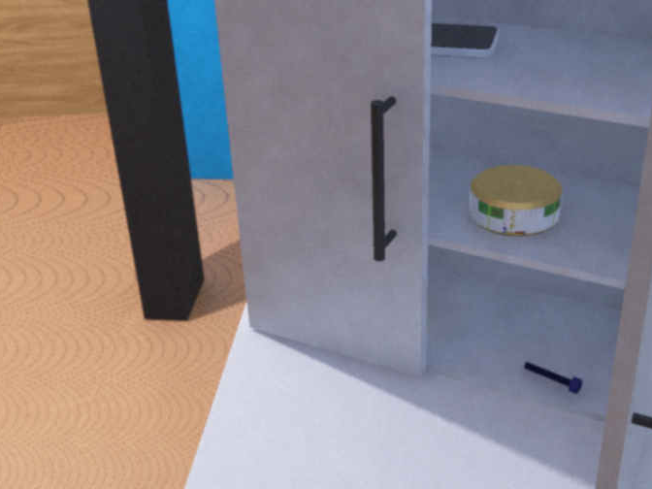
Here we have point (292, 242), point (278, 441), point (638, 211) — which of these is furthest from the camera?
point (292, 242)

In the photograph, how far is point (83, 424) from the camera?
2.26 m

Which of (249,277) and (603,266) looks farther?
(249,277)

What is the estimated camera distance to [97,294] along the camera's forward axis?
8.988 feet

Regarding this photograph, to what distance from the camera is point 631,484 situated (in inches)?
31.20

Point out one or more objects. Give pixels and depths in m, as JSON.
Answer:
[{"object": "can", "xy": [515, 200], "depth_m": 0.847}, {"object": "bolt", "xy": [571, 383], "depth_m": 0.890}]

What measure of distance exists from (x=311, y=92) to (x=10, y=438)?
66.57 inches

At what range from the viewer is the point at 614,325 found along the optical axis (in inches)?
38.83

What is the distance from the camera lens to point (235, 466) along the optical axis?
0.85 metres

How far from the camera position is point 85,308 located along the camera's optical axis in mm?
2683

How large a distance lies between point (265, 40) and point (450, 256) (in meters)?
0.38

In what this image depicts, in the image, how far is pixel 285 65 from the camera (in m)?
0.83

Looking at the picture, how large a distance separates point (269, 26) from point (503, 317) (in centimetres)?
40.7

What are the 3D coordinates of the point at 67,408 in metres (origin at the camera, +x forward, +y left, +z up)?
(2.312, 0.637, -0.405)

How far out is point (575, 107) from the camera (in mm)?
737

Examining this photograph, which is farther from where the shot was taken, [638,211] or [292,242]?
[292,242]

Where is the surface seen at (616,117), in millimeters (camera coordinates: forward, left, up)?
(725, -226, 98)

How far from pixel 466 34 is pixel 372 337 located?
1.014 ft
